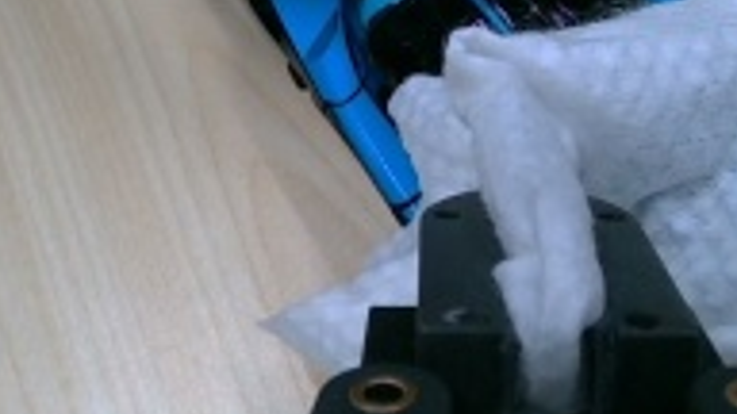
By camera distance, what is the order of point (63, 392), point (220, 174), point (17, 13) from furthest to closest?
point (17, 13)
point (220, 174)
point (63, 392)

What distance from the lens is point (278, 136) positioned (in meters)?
0.175

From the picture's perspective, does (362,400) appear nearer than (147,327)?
Yes

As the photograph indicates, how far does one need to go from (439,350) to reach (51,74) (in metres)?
0.152

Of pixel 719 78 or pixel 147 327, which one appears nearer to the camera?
pixel 719 78

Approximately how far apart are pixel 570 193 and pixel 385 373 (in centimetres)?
3.0

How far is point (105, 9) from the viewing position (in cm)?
20.6

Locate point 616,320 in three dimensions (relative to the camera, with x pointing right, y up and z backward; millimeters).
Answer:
(23, -10, -74)

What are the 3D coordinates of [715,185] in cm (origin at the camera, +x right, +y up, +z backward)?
(4.2, 0.3, -9.6)

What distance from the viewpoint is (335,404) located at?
0.068m

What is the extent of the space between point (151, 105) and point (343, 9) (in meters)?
0.053

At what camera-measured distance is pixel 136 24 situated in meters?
0.202

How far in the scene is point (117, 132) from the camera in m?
0.183

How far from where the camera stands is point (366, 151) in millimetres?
152

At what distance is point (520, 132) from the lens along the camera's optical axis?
9.1 centimetres

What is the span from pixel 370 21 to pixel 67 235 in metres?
0.073

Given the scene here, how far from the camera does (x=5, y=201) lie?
0.581ft

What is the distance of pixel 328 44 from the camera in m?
0.158

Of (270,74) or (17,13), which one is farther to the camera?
(17,13)

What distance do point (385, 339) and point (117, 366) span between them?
3.16 inches

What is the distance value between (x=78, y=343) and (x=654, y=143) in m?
0.109

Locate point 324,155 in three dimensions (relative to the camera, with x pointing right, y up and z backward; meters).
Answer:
(-0.009, 0.010, -0.170)

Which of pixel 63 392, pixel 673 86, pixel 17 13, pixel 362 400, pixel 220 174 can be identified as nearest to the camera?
pixel 362 400
